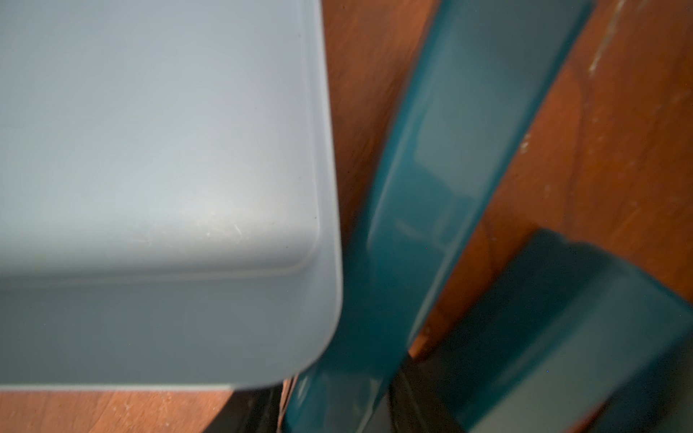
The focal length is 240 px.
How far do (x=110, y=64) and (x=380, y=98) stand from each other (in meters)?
0.089

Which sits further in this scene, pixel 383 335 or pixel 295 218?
pixel 295 218

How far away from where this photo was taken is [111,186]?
8.8 cm

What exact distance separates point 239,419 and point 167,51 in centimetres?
10.2

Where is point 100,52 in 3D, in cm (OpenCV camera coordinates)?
(-7.7, -4.9, 7.8)

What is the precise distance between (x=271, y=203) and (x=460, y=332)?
0.086m

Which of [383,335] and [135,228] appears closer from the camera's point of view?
[383,335]

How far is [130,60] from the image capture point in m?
0.078

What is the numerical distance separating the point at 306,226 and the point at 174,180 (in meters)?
0.049

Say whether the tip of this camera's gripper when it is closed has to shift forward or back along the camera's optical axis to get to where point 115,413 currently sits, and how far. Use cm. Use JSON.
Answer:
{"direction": "forward", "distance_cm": 3.2}

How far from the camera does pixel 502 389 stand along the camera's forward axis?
0.072 metres

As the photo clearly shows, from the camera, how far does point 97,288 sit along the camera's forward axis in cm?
9.8

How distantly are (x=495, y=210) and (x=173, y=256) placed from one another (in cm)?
12.3

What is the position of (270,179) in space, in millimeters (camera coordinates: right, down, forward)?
(-24, -12, 86)

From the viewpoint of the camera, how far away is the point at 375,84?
80 millimetres

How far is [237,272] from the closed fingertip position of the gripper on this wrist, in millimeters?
50

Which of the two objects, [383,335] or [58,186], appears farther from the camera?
[58,186]

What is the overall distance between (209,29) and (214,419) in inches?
4.05

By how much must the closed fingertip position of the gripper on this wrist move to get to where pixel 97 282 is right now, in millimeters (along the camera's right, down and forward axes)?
(-100, -25, 4)

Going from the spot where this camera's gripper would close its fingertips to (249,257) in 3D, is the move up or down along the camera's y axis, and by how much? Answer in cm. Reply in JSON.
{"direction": "up", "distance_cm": 3.5}

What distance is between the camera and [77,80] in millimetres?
80

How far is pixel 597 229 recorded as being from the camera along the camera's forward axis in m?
0.089

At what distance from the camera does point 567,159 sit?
8.4 cm

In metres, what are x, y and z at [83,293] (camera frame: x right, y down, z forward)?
(-0.102, 0.029, 0.097)

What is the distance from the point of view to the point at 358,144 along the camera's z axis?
84mm
